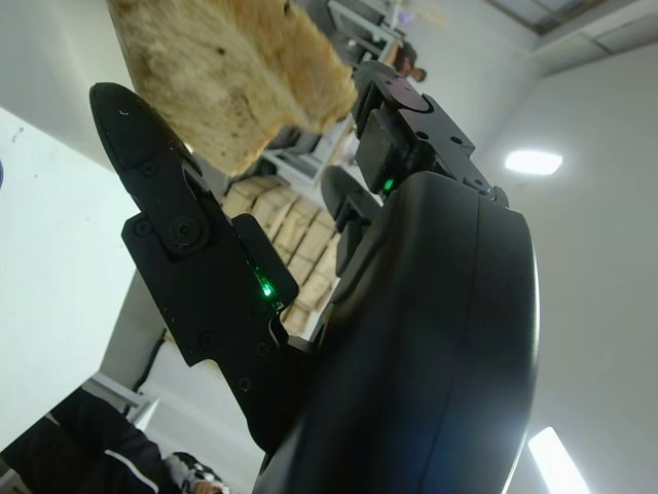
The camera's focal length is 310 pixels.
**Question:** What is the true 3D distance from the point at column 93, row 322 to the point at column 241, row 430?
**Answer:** 4.39 m

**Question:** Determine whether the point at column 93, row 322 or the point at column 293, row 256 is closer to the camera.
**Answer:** The point at column 93, row 322

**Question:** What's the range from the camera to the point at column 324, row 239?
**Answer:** 3.56 m

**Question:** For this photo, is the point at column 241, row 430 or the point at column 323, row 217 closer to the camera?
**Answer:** The point at column 323, row 217

